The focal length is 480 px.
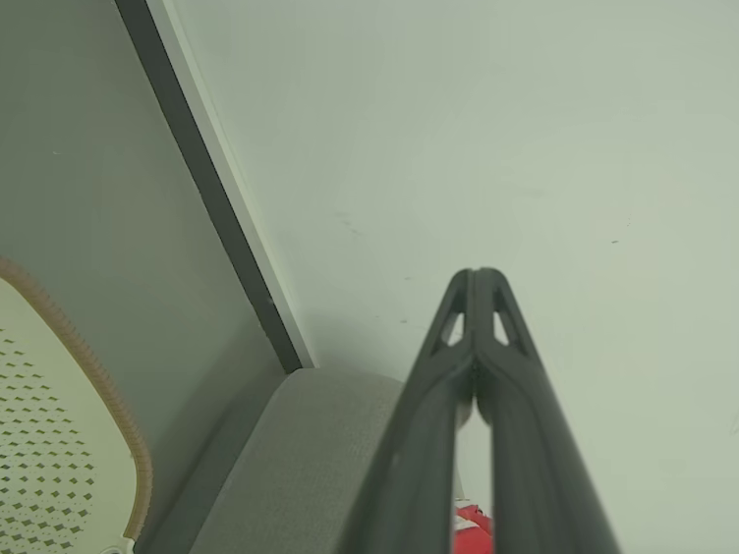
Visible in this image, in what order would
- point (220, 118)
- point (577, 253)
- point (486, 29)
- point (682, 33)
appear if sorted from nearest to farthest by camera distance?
point (682, 33), point (486, 29), point (577, 253), point (220, 118)

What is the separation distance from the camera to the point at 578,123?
0.454 metres

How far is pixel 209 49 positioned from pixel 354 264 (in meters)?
0.307

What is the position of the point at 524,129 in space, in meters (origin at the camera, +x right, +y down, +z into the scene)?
(0.165, -0.159, 0.480)

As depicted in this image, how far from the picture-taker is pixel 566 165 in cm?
48.1

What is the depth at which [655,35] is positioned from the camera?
1.258ft

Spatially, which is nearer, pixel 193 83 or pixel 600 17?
pixel 600 17

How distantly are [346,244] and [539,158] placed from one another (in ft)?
0.932

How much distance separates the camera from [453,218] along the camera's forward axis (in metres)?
0.568

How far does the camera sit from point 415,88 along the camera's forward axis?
50.4cm

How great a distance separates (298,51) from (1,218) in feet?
1.034

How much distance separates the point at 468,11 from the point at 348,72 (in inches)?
5.80

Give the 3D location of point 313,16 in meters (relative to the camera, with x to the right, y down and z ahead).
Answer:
(-0.057, -0.275, 0.508)

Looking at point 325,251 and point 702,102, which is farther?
point 325,251

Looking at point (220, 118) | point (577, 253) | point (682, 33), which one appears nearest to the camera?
point (682, 33)

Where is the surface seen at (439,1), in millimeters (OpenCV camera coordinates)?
(68, -270, 447)

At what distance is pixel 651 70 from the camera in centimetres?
39.9

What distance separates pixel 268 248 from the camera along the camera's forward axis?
70.7 cm

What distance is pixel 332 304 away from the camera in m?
0.729

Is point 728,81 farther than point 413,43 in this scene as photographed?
No

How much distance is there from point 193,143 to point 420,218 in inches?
11.39

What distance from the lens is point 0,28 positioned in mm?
462

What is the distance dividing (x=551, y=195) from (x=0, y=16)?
547 millimetres
